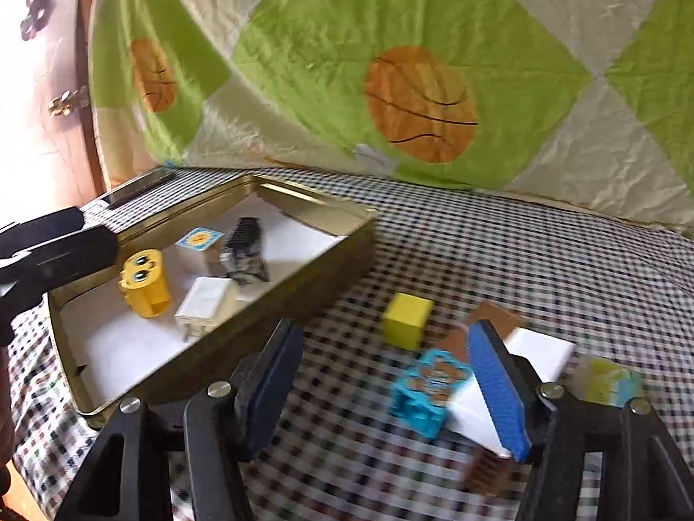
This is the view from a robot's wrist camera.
> Which way, right or left, should you tell someone standing behind the camera and facing the same way to turn so the yellow face block at 143,282 is straight ahead?
left
> If the image were wrongly displayed as its mirror image, which way would one look from the yellow cube at 407,319 to find the yellow face block at 143,282, right or left?
right
